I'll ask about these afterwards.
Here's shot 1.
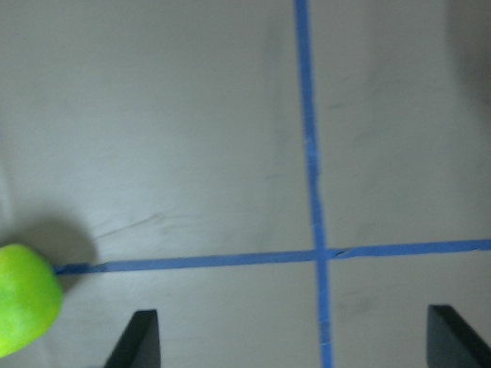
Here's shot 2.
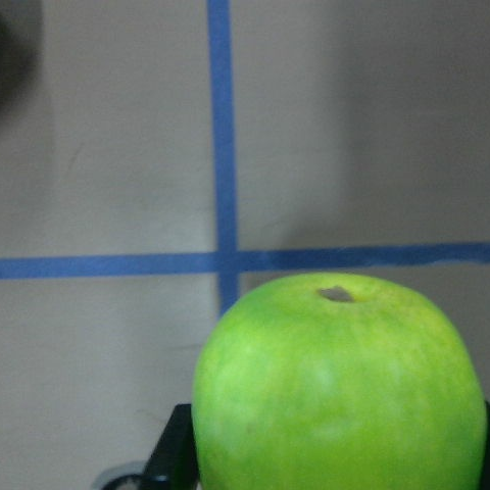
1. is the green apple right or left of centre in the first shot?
left
